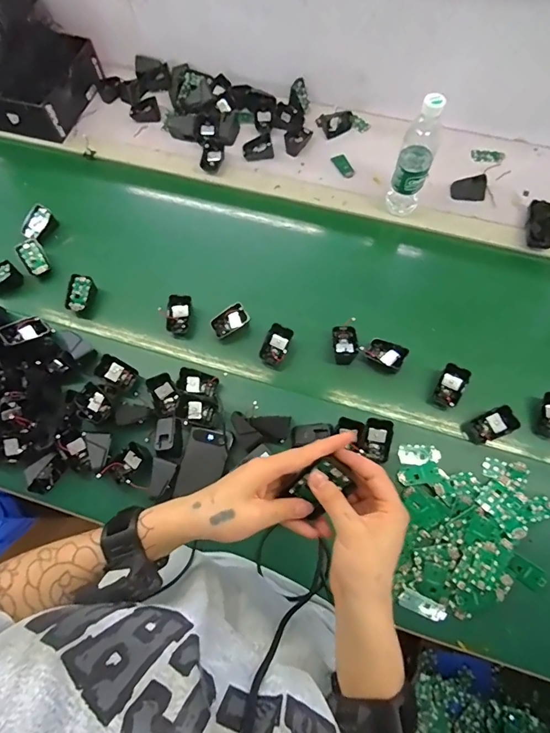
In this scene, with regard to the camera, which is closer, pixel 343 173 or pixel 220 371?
pixel 220 371

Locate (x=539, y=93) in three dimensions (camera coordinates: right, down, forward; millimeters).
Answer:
(569, -588, 888)

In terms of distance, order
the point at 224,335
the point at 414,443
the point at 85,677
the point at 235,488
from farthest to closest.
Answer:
the point at 224,335
the point at 414,443
the point at 235,488
the point at 85,677

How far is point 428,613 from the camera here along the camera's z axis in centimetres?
60.5

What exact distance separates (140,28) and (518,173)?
905mm

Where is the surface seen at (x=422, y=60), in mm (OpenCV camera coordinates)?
(325, -674, 908)

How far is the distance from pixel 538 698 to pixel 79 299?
44.09 inches

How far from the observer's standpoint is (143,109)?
0.976m

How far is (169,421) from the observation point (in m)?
0.687

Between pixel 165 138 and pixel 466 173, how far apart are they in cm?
67.1

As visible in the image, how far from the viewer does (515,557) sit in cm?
62.5

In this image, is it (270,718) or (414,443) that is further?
(414,443)

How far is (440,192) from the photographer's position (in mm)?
860

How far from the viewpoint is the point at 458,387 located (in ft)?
2.292

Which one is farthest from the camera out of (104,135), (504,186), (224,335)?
(104,135)

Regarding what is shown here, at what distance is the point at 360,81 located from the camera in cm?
94.8

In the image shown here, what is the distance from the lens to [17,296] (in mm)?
825

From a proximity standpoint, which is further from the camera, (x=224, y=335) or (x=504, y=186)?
(x=504, y=186)

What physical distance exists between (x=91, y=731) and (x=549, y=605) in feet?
2.161

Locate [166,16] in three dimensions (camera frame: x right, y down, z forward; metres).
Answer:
(-0.242, -0.782, 0.920)

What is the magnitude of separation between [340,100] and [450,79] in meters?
0.242

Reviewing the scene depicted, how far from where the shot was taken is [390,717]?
309mm

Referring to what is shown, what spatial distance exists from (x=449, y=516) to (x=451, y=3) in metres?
0.995
